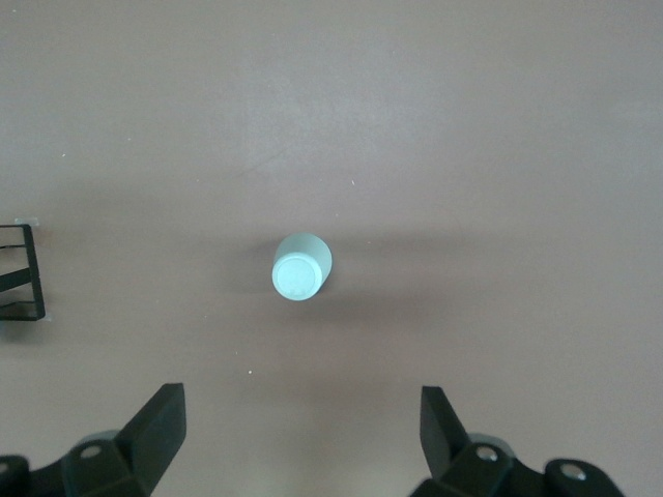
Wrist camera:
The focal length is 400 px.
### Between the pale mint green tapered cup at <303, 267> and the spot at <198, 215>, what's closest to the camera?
The pale mint green tapered cup at <303, 267>

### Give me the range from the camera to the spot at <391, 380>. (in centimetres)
~56.1 cm

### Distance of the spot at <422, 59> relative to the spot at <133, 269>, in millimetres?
~457 mm

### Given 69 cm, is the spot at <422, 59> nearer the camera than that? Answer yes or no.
Yes

